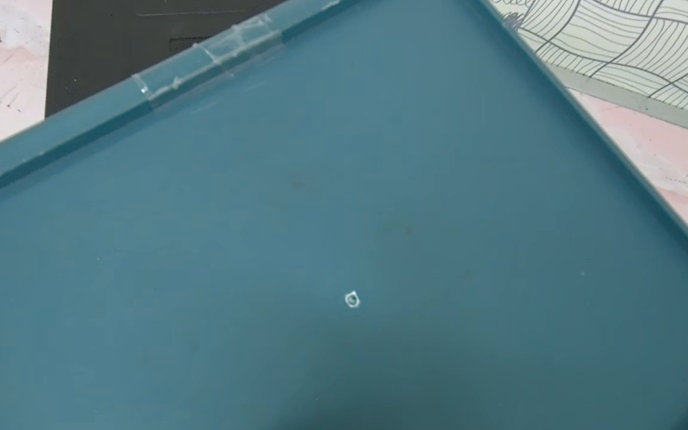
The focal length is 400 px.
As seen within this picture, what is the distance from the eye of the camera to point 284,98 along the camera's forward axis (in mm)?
138

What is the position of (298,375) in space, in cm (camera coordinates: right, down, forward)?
(-1.3, 4.1, 10.6)

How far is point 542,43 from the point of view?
1.472ft

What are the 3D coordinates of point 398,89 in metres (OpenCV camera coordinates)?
(0.019, -0.040, 0.145)

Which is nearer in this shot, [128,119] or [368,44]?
[128,119]

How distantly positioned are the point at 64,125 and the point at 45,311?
0.05 m

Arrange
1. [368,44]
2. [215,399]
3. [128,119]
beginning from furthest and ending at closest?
[368,44] → [128,119] → [215,399]

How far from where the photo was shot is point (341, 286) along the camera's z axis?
0.12m

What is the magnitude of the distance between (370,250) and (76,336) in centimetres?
8.3

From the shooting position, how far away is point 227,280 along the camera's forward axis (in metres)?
0.11

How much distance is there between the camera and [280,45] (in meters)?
0.14

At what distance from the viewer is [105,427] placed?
3.74 inches

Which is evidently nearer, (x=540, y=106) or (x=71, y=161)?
(x=71, y=161)

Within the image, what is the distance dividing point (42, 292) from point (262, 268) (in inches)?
2.28

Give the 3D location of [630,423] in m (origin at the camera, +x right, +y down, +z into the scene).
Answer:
(0.081, 0.055, 0.110)

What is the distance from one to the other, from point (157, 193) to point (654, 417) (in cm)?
15.7

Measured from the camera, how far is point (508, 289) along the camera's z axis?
124 millimetres

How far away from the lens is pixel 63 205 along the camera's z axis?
114mm

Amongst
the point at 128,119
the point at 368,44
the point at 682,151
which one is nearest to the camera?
the point at 128,119

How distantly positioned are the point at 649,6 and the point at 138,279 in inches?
18.51

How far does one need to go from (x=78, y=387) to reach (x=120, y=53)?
0.29m

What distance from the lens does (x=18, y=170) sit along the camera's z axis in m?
0.11

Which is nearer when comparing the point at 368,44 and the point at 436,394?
the point at 436,394
